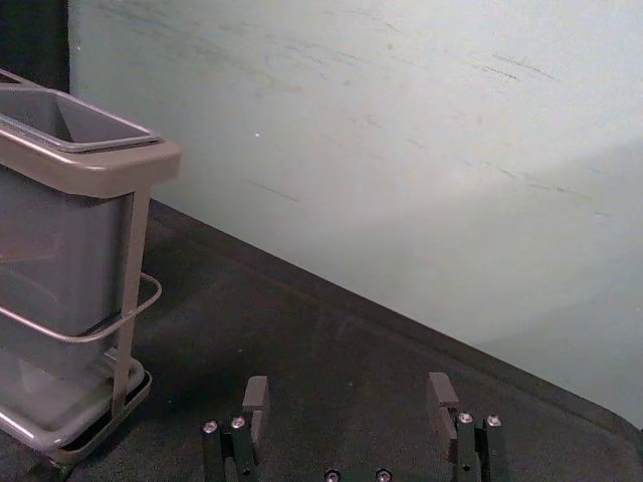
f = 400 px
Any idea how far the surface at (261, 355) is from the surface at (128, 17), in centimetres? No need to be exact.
Estimated: 72 centimetres.
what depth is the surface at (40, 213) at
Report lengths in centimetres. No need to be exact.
I'd estimate 16 centimetres.
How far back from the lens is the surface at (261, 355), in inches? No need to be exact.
About 12 inches.
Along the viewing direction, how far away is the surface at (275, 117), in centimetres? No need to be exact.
Approximately 71 centimetres.
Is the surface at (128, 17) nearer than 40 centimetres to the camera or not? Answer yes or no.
No
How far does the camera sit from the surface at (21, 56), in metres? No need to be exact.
About 0.74 metres.
